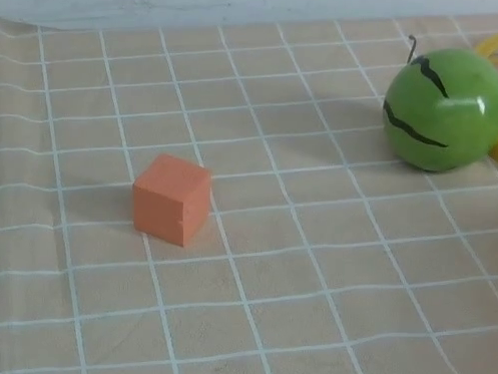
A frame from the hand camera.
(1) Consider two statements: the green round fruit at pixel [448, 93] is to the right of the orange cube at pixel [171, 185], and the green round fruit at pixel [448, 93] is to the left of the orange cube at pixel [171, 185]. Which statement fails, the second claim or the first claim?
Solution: the second claim
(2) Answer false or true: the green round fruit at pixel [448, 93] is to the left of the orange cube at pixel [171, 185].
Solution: false
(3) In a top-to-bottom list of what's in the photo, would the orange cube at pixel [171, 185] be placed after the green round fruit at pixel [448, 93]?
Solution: yes
